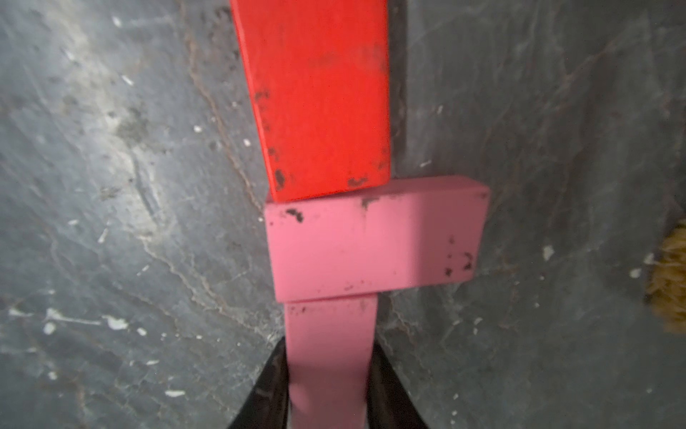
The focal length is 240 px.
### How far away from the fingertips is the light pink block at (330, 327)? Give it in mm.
I'd put it at 31 mm.

